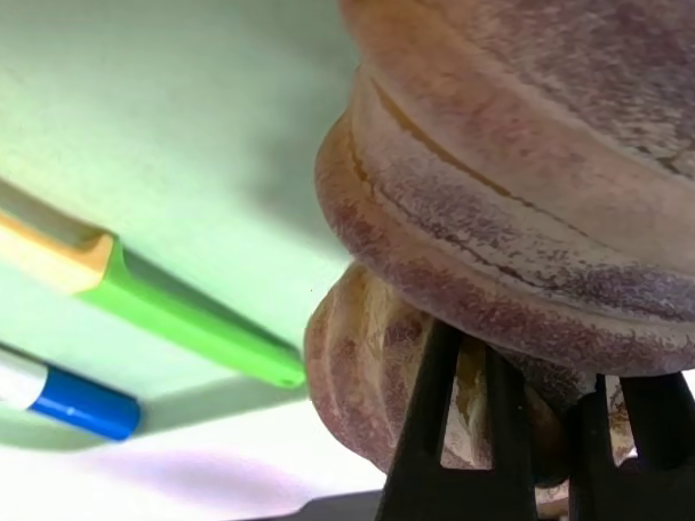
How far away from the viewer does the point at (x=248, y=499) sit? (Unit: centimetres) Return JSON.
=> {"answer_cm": 43.5}
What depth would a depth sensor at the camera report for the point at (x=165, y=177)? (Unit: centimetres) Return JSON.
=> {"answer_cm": 17.0}
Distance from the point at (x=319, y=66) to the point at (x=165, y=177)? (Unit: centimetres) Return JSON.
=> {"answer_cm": 5.2}
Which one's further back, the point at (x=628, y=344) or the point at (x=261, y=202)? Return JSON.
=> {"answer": "point at (x=261, y=202)"}
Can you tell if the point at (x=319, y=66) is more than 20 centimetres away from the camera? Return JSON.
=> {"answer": false}
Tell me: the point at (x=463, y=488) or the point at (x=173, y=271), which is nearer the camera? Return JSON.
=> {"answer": "point at (x=463, y=488)"}
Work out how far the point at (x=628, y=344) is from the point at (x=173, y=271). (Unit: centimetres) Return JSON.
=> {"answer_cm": 14.9}
